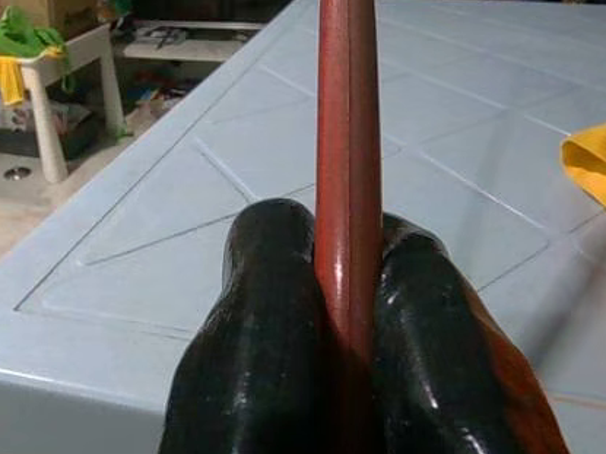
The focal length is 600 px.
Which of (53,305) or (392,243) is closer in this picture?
(392,243)

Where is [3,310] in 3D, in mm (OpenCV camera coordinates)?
(-113, 31, 222)

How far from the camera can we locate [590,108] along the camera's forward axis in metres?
0.446

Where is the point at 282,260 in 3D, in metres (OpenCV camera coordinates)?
(-0.003, 0.004, 0.073)

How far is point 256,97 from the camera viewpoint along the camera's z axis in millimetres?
444

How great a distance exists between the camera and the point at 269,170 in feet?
1.100

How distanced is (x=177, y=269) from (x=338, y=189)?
180 millimetres

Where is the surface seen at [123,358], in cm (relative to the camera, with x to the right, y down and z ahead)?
(-6.2, 4.5, 20.3)

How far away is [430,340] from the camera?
6.2cm

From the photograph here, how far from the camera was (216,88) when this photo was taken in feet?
1.512

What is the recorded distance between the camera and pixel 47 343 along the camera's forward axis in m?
0.207

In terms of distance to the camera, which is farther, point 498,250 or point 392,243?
point 498,250

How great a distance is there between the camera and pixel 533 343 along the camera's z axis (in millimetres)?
216

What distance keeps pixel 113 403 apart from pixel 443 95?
357mm

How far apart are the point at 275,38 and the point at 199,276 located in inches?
16.64

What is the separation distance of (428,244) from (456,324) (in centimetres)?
1.7

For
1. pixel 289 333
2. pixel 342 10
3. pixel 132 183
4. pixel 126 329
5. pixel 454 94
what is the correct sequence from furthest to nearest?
pixel 454 94 > pixel 132 183 > pixel 126 329 > pixel 342 10 > pixel 289 333

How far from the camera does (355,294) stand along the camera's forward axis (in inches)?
2.88

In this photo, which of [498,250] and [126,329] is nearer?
[126,329]

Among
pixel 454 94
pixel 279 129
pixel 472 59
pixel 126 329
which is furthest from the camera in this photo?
pixel 472 59

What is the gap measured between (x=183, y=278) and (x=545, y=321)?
143 mm

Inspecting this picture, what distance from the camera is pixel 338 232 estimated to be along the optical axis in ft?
0.253

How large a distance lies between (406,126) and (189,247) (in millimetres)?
199
